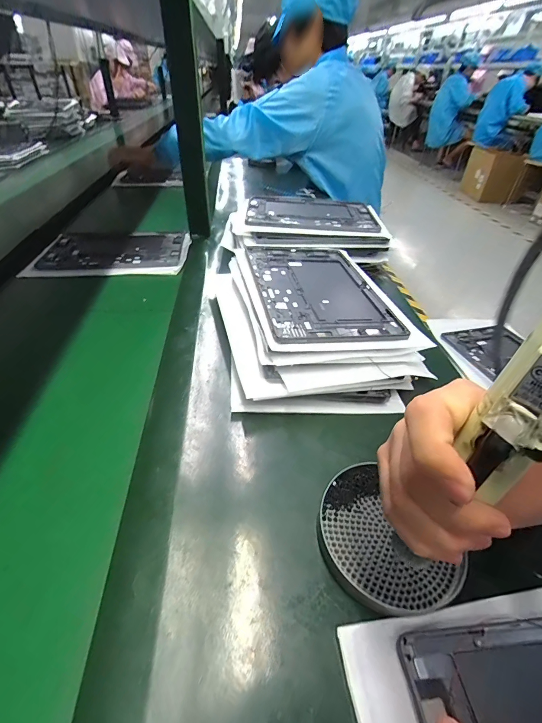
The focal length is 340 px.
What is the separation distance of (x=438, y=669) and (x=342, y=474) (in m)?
0.138

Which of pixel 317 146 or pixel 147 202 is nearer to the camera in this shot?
pixel 317 146

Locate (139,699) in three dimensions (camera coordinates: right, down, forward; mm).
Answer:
(-78, 201, 202)

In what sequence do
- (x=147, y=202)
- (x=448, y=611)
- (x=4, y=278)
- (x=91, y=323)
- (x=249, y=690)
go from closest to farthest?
(x=249, y=690), (x=448, y=611), (x=91, y=323), (x=4, y=278), (x=147, y=202)

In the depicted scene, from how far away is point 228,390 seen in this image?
0.388 meters

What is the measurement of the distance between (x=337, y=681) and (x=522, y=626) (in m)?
0.139

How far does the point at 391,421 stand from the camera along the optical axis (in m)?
0.386

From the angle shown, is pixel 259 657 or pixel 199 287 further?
pixel 199 287

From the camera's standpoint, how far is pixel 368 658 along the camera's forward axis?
0.727 ft

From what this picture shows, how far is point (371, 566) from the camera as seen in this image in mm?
263

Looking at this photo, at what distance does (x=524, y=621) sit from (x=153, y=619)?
0.261 m

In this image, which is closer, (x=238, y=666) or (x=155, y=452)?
(x=238, y=666)

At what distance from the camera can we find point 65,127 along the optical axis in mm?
1552

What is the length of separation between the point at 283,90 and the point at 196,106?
18.20 inches

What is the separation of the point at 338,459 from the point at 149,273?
474 mm

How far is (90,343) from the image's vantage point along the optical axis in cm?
47.7

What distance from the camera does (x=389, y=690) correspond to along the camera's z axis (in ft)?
0.696

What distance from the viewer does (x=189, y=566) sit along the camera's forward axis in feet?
0.836

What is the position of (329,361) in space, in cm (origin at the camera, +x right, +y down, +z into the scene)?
(6.6, 0.0, 38.5)

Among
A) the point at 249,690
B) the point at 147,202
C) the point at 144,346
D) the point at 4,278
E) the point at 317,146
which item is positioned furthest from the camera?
the point at 147,202

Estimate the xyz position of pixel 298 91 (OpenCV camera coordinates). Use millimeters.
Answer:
(73, -707, 895)

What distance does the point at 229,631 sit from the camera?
0.231m

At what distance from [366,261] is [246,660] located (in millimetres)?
588
